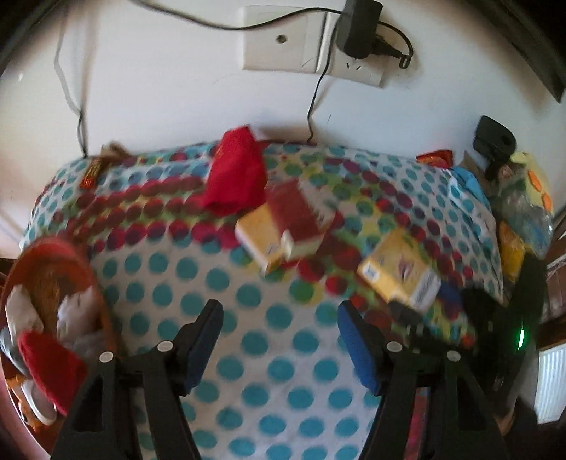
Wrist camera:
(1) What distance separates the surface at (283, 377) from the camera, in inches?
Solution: 7 inches.
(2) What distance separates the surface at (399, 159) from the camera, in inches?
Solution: 12 inches.
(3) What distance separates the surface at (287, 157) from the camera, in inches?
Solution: 11 inches.
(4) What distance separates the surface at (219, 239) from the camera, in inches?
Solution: 9 inches.
